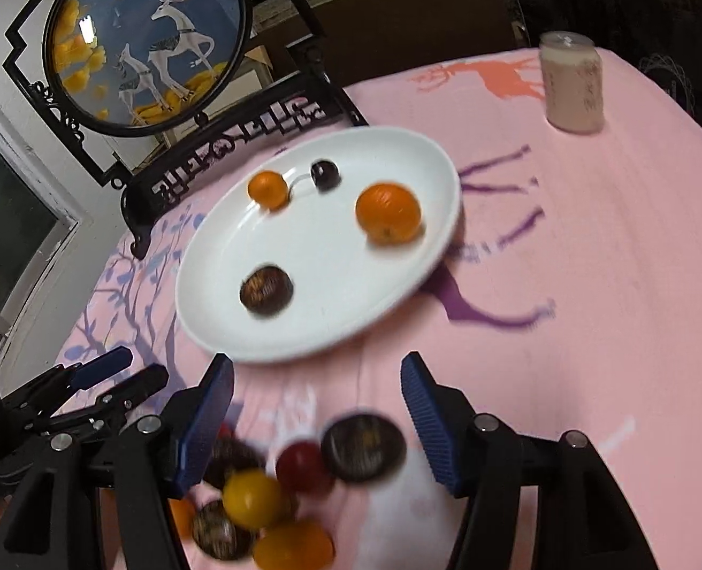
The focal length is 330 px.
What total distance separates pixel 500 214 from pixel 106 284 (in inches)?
21.34

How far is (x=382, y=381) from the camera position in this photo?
18.5 cm

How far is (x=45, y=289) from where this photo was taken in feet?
2.77

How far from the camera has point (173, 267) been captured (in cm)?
35.2

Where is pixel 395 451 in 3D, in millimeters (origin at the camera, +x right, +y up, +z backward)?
(23, -81, -145)

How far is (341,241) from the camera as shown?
261mm

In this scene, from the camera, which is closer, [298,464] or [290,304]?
[298,464]

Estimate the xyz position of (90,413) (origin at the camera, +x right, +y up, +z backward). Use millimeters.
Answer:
(-139, -72, -127)

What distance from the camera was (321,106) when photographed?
0.41 metres

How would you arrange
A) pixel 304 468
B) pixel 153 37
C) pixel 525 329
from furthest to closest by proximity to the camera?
pixel 153 37
pixel 525 329
pixel 304 468

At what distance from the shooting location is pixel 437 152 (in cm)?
23.9

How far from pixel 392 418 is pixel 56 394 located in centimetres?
23.7

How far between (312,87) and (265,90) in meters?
0.06

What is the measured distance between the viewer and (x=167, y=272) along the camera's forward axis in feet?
1.16

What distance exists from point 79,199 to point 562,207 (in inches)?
58.11

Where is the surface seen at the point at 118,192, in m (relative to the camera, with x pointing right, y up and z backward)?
(-0.983, 0.395, -1.107)

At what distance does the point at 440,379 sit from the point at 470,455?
0.11 m

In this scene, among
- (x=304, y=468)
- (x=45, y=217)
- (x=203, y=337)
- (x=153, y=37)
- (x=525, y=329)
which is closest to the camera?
(x=304, y=468)

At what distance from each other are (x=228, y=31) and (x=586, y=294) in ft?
1.50

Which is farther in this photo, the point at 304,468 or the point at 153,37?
the point at 153,37

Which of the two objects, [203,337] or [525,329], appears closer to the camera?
[525,329]

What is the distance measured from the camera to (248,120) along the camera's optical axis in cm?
39.7

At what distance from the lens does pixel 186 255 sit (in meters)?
0.29
